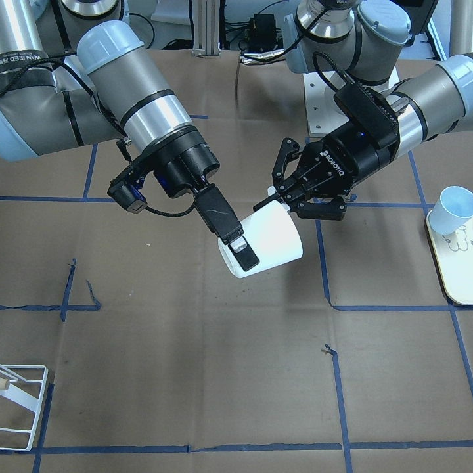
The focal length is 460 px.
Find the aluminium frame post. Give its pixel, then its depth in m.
(206, 12), 1.091 m
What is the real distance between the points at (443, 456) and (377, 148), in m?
0.527
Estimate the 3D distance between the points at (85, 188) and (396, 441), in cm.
76.7
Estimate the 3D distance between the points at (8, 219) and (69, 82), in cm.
35.2
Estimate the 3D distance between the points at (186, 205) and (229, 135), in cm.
22.3
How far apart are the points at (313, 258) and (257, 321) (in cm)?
17.7
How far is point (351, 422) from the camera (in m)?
0.766
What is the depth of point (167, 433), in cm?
74.0
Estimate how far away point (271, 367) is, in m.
0.803
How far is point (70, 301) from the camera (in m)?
0.848
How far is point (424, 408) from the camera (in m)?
0.781
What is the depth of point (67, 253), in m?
0.897
